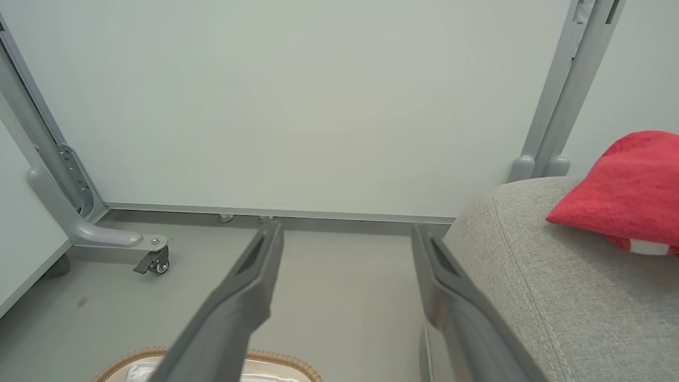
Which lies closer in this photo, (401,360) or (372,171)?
(401,360)

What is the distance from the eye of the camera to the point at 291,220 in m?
0.847

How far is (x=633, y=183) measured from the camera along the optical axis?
0.226 m

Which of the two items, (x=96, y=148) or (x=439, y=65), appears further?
(x=96, y=148)

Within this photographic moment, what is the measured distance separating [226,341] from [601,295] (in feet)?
0.899

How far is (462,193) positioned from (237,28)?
1.761 feet

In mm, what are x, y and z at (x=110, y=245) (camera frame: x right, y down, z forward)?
(-496, 119, 677)

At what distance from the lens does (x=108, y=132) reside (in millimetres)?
678

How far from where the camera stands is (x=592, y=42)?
0.514m

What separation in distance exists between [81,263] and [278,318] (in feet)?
1.714

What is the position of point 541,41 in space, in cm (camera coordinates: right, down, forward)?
(32.3, -23.9, 52.0)

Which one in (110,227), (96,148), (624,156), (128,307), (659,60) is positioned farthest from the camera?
(110,227)

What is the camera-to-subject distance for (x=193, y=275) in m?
0.700

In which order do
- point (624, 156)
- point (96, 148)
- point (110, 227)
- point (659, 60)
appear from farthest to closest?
point (110, 227) → point (96, 148) → point (659, 60) → point (624, 156)

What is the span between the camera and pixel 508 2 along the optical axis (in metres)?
0.495

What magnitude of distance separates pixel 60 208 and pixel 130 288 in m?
0.216

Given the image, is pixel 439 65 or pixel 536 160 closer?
pixel 439 65

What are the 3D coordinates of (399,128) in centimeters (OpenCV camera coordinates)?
(11.4, -11.8, 62.3)

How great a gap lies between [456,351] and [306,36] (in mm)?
562

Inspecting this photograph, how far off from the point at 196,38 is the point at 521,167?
0.644 metres

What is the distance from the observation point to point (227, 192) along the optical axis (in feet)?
2.451

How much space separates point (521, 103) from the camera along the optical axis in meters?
0.576

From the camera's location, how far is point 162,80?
1.988ft
